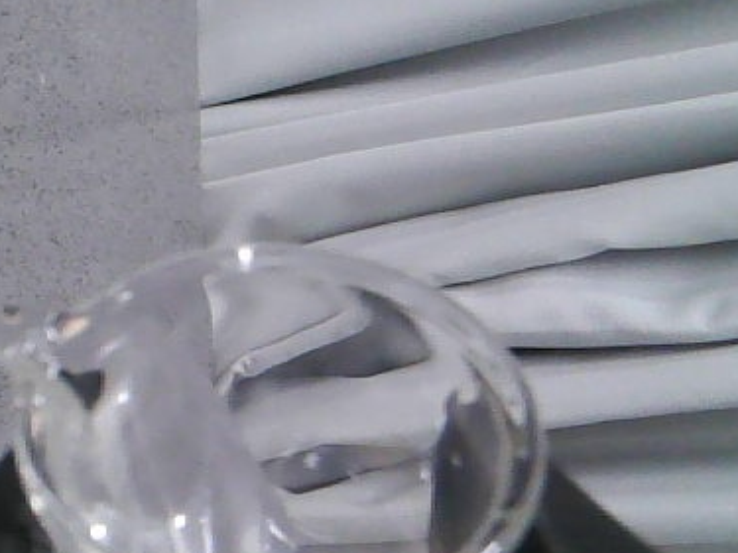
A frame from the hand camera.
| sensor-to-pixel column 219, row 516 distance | 12.3cm. |
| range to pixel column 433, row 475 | 11.9cm. |
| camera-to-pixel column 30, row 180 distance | 43.9cm. |
